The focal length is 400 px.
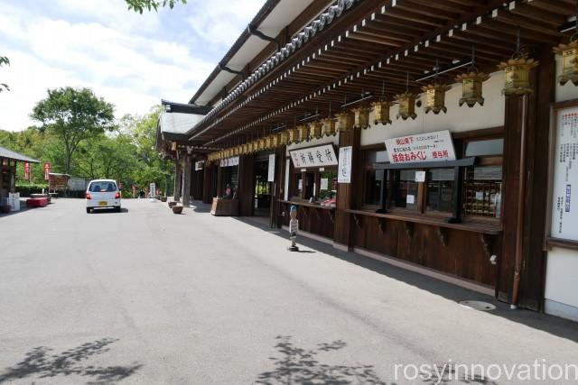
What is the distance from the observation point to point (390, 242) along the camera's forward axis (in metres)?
8.62

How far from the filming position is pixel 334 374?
11.4ft

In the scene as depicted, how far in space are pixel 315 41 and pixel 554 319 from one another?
508 centimetres

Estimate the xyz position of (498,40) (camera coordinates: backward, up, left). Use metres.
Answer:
(-5.04, 1.93, -2.65)

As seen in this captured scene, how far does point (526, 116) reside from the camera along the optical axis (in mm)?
5508

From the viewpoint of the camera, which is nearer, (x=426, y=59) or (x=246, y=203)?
(x=426, y=59)

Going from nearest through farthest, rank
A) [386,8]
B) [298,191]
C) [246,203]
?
[386,8]
[298,191]
[246,203]

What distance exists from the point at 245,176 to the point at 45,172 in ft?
85.3

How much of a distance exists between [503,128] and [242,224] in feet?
36.6

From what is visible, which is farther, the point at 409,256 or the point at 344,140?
the point at 344,140

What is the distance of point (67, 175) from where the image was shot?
3612 centimetres

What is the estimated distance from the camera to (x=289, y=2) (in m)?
11.2

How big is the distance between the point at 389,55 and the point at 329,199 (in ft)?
19.9

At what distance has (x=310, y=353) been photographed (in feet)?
12.7

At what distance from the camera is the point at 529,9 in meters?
4.23

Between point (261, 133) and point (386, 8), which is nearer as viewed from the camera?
point (386, 8)

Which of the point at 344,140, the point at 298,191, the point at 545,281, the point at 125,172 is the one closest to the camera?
the point at 545,281

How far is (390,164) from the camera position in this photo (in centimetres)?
858

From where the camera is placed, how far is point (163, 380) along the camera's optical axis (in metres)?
3.30

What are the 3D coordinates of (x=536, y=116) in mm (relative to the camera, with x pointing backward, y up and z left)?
(-5438, 1034, -3378)

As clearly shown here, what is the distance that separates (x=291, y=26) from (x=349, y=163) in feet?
17.5

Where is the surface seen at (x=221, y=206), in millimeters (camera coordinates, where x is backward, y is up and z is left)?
(-18750, -679, 3161)

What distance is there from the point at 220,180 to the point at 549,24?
1974 centimetres
